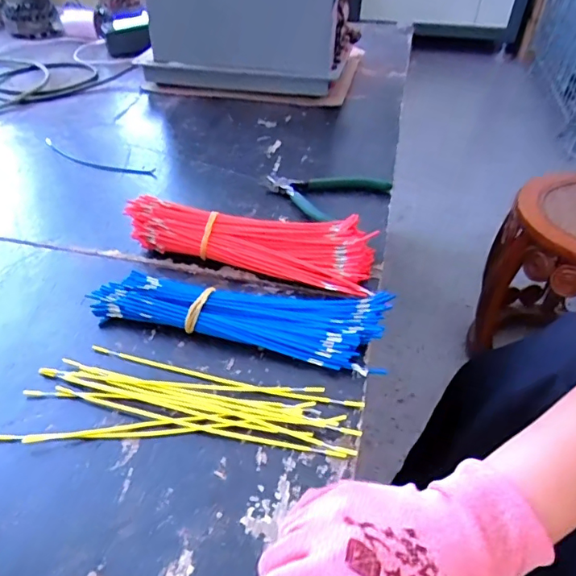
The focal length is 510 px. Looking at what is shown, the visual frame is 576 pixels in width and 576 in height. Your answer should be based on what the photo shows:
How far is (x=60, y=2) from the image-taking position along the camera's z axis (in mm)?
1851

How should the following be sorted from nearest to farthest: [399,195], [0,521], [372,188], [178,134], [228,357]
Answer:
1. [0,521]
2. [228,357]
3. [372,188]
4. [178,134]
5. [399,195]

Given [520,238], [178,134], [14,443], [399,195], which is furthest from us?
[399,195]

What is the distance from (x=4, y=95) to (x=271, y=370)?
0.744 metres

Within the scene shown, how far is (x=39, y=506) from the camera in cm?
33.3

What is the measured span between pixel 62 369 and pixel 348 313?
9.73 inches

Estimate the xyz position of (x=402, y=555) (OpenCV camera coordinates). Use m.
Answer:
(0.049, 0.116, 0.225)

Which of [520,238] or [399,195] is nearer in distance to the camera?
[520,238]

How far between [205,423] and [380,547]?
0.608 ft

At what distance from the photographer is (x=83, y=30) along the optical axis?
3.517 feet

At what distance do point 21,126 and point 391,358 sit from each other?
0.834 metres

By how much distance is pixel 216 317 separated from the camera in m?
0.442

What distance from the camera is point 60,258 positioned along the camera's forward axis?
0.522 m

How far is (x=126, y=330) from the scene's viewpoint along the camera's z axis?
1.485 feet

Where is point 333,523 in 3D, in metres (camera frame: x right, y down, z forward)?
(0.021, 0.108, 0.235)

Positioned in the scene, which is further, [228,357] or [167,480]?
[228,357]

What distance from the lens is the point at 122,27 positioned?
94.7cm

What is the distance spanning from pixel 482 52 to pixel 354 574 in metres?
2.483

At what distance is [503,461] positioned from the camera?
0.904 ft

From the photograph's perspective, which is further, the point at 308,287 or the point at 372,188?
the point at 372,188

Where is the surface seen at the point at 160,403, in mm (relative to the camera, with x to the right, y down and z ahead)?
(-99, 89, 391)

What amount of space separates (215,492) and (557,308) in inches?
43.38

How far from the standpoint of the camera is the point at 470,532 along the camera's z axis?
24.3 cm
